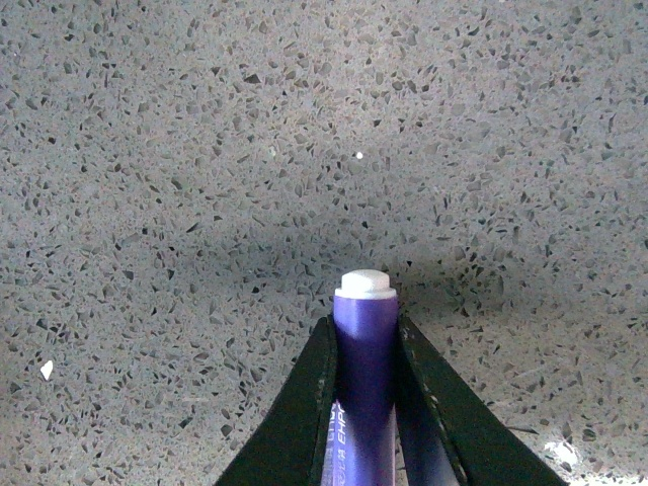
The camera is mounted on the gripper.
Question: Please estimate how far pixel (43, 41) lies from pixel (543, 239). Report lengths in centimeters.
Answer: 14.7 centimetres

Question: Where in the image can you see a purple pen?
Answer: (365, 376)

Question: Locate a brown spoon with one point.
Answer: Not in the image

